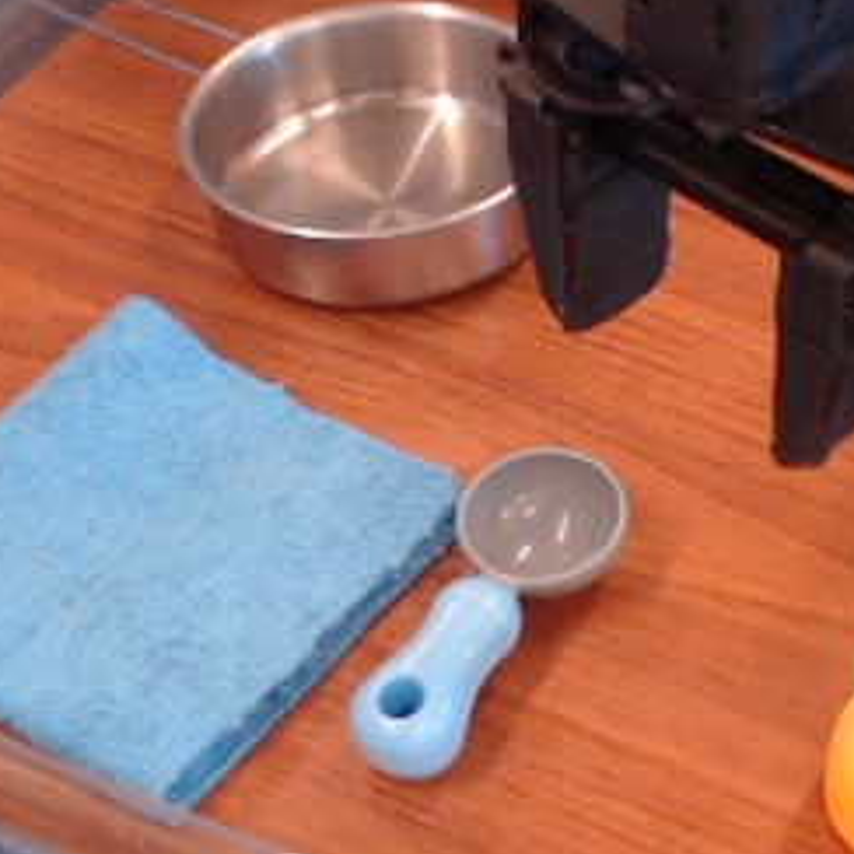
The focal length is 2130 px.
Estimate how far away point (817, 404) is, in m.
0.345
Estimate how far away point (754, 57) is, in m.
0.317
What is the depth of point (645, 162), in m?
0.359
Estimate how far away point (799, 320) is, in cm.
33.6
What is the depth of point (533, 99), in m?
0.356
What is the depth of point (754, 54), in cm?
31.7
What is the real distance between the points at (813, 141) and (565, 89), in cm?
5.7
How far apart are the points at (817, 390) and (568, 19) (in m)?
0.073
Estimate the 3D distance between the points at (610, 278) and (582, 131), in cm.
3.8
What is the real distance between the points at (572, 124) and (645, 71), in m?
0.027
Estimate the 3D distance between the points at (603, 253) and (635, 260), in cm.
1.0
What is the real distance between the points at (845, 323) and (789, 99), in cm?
3.5
